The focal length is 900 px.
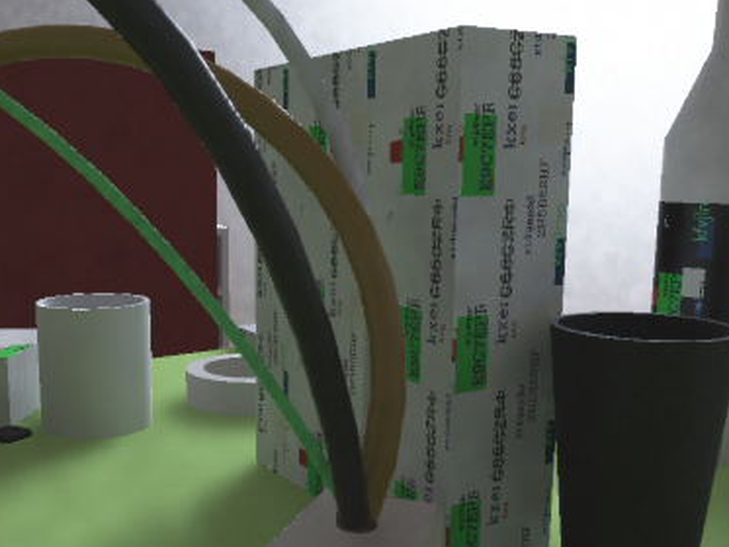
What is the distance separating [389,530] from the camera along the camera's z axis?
1.070ft

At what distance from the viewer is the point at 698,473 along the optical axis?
1.115 feet

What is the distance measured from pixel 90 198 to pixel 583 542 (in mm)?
773

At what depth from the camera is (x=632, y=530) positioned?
341 mm

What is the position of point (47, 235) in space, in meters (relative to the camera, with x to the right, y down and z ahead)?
(-0.347, -0.042, 0.963)

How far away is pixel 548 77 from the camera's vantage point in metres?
0.372

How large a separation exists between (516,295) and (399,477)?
0.312ft

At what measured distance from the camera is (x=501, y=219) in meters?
0.366

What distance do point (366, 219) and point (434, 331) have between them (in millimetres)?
62

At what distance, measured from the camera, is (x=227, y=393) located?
2.011ft

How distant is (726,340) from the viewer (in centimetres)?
33.1

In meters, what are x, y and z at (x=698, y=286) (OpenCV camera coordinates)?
(0.188, 0.008, 0.528)

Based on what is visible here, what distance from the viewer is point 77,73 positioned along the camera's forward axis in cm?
97.0
